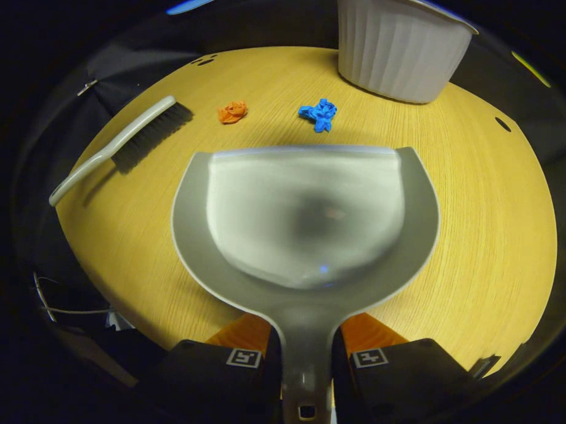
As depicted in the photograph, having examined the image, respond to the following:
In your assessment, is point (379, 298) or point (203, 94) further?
point (203, 94)

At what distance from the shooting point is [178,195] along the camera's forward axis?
0.151 m

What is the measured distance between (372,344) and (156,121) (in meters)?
0.357

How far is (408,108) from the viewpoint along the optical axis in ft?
0.704

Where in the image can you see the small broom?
[120, 147]

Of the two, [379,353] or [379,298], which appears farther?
[379,298]

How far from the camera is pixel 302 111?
0.675 ft

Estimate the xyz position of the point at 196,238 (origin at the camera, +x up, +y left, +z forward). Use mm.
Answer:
(-24, 73, 152)

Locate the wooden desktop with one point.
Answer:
[496,236]

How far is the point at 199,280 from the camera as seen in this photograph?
11.6 cm

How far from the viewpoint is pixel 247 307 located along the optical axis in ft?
0.369

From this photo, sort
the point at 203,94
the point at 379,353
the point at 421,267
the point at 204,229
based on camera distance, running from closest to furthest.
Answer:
the point at 379,353
the point at 421,267
the point at 204,229
the point at 203,94

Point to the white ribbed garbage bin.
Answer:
[400,48]

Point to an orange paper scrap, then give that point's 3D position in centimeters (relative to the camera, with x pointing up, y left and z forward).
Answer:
(232, 111), at (14.9, 7.0, 22.2)

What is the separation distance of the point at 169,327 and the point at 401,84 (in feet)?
1.442

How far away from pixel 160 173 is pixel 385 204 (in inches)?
10.30

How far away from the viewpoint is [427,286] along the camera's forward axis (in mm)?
126

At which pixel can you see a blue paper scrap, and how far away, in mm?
(318, 114), 199 mm

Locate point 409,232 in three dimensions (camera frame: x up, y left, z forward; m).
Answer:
(-0.019, -0.101, 0.133)

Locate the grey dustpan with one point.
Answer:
(305, 218)

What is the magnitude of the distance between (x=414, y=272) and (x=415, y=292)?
5.0 cm

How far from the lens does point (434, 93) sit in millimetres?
179

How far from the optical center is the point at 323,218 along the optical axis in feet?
0.533
